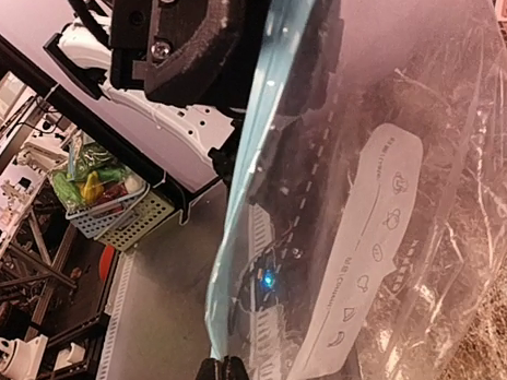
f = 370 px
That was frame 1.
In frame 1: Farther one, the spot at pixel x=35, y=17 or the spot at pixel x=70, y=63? spot at pixel x=35, y=17
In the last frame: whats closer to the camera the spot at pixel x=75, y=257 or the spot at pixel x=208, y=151 spot at pixel x=208, y=151
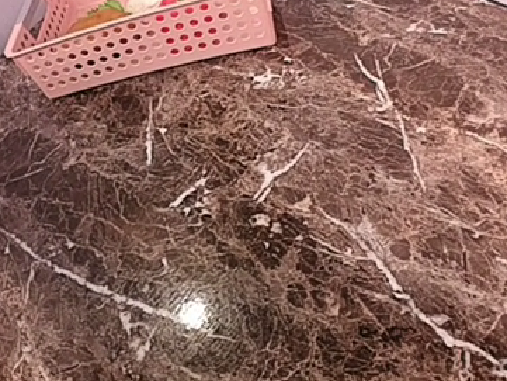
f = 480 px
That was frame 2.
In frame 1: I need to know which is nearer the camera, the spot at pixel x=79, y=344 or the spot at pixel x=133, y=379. spot at pixel x=133, y=379
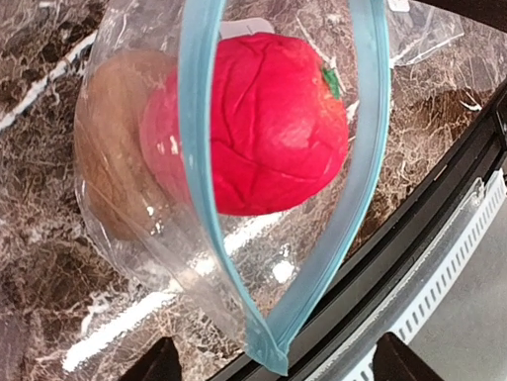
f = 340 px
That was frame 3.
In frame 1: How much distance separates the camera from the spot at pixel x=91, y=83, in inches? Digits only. 18.2
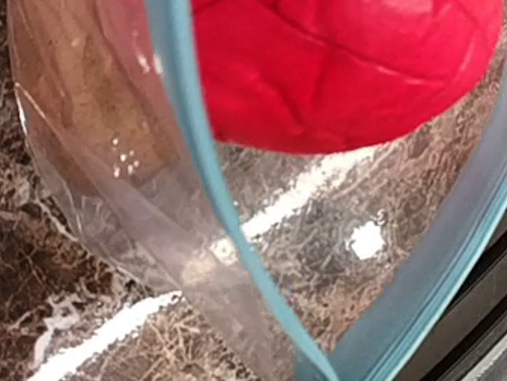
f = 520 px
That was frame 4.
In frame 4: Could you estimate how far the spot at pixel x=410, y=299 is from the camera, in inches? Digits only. 3.5
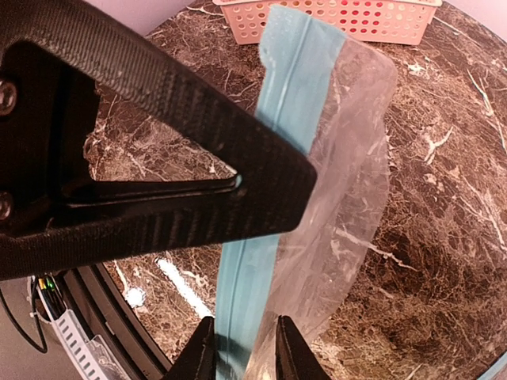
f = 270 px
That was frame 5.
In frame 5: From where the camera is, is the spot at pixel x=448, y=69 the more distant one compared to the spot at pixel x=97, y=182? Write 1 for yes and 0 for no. 1
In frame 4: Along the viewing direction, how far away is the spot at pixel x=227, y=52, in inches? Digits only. 2.8
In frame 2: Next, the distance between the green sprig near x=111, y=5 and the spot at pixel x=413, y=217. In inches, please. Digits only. 16.4
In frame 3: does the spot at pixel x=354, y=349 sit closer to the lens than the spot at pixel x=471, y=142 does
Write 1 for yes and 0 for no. 1
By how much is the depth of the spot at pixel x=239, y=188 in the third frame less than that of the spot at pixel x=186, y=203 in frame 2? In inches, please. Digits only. 12.1
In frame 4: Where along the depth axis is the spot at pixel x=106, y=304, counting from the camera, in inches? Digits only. 6.9
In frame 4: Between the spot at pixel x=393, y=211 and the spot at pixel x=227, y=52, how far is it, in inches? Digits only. 5.9
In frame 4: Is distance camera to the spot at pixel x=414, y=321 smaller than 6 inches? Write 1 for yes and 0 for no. 1
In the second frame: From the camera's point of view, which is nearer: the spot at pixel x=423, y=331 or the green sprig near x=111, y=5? spot at pixel x=423, y=331
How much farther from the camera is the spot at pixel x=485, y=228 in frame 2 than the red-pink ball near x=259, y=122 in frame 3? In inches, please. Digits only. 10.0
